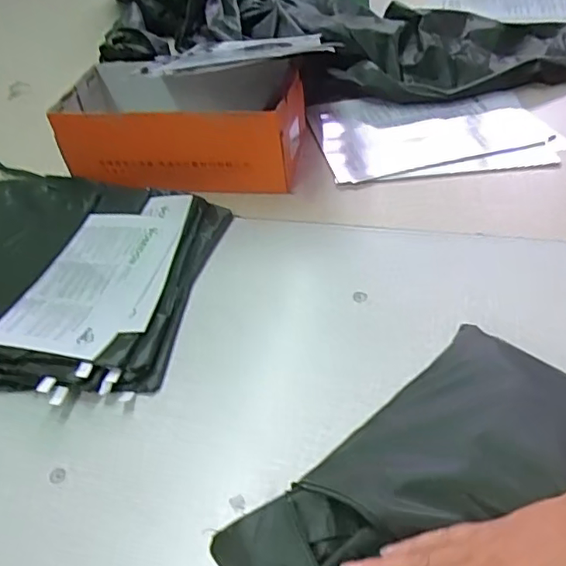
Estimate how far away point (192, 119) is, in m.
0.698
